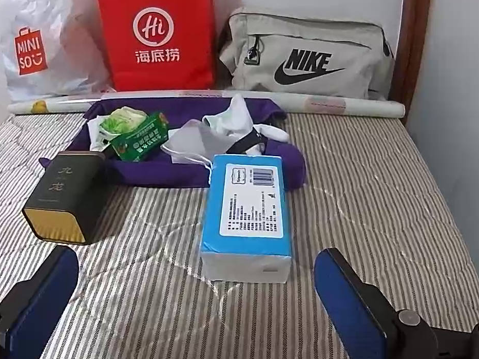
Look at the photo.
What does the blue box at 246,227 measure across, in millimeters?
89 mm
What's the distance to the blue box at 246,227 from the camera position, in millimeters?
312 mm
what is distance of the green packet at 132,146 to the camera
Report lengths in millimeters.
476 mm
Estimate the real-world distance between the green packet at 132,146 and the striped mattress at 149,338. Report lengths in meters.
0.287 m
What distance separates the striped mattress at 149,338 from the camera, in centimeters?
27.9 cm
